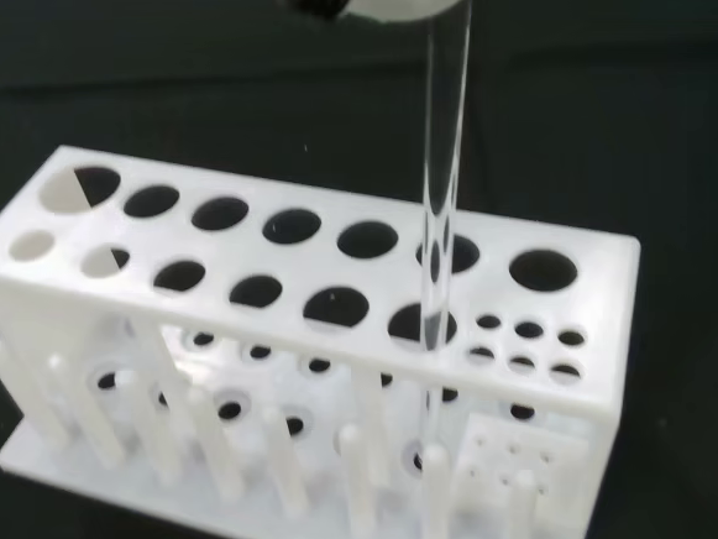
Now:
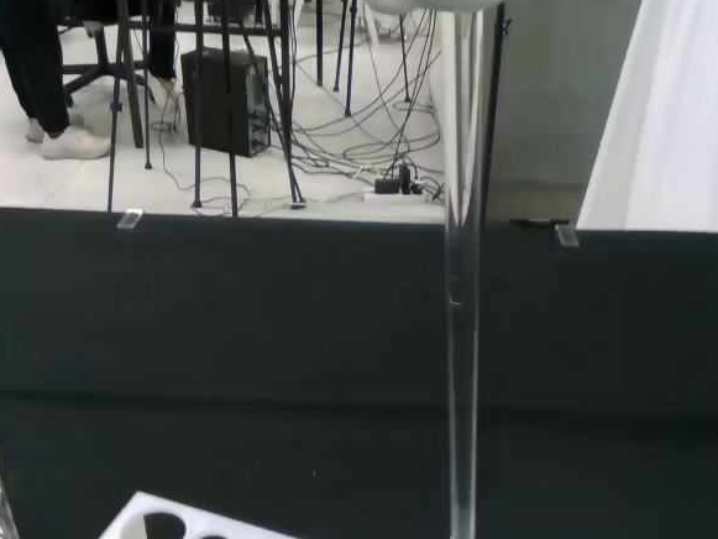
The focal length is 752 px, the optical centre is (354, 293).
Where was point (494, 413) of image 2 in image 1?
[526, 65]
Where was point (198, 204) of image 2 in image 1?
out of view
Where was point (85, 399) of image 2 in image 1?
[34, 94]
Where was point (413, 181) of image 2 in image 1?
out of view
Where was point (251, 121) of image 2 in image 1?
out of view
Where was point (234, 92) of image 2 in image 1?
out of view
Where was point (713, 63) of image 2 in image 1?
out of view
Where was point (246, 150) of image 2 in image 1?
out of view
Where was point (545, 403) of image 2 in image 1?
[590, 48]
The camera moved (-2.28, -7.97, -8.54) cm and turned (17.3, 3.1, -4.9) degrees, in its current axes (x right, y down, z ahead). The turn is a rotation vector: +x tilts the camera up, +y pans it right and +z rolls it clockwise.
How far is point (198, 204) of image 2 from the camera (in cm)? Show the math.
In image 1: out of view, so can't triangulate
Depth by eye ≈ 272.9 cm
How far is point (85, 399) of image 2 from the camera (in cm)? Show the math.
In image 1: (34, 94)
Lens distortion: small
Corrected for the turn = (34, 94) rotated by (-17.3, -3.1, 4.9) degrees = (6, 296)
Shift in y = 296 − 399 = -103 px
Pixels from centre = 296 − 293 = 3 px
Depth = (focal length × move down − pixels from centre × move ahead) / shift = (752 × (-7.97) − 3 × (-8.54)) / (-103) = (-5993.44 − (-25.62)) / (-103) = -5967.82 / (-103) = 57.9 cm
